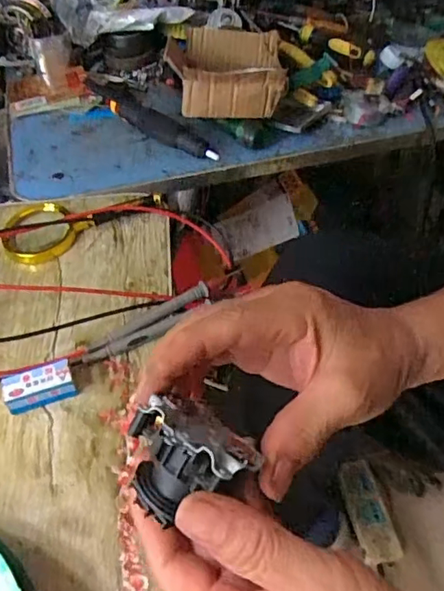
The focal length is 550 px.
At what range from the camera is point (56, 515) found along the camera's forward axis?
0.355 meters

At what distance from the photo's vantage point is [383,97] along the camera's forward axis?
64.2 centimetres

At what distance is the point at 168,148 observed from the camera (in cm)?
59.0

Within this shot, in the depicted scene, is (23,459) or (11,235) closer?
(23,459)

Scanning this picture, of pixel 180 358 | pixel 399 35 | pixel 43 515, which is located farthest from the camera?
pixel 399 35

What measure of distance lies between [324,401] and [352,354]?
0.029 meters

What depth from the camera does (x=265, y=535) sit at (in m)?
0.222

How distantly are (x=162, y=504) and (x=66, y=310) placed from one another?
9.20 inches

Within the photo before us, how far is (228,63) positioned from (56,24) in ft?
0.789

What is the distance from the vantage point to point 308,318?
0.288 metres

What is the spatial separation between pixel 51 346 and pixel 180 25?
0.492 metres

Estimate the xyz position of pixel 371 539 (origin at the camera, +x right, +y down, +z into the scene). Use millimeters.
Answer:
(194, 319, 759)

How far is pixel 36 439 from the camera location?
38.7cm

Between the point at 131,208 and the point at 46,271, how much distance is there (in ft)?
0.320

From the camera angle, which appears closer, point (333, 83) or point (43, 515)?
point (43, 515)

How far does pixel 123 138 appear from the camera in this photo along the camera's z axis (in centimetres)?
60.7

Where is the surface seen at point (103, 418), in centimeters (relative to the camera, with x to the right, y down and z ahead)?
(-8.5, 8.7, 39.4)

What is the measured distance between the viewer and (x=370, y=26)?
77.8cm

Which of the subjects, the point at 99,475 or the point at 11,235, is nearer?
the point at 99,475

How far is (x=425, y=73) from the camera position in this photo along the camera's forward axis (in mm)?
686

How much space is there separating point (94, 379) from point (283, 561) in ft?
0.757

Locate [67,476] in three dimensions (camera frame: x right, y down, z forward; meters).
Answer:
(-0.104, 0.120, 0.371)

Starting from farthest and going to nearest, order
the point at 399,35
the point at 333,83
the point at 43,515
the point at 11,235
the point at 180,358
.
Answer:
the point at 399,35, the point at 333,83, the point at 11,235, the point at 43,515, the point at 180,358
